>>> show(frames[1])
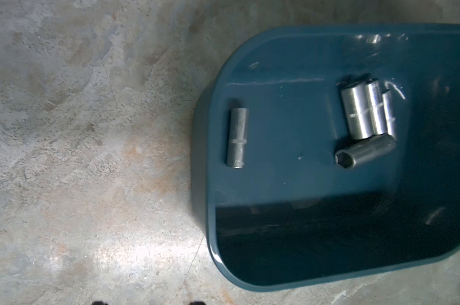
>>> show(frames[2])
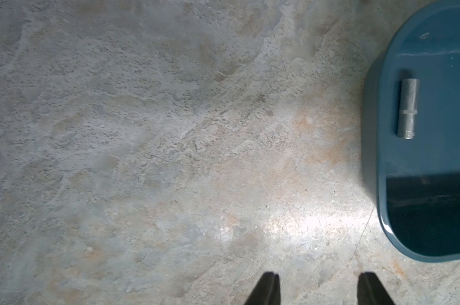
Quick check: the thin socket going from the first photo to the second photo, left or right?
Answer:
right
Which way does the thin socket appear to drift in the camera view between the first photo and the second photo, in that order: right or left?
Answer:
right
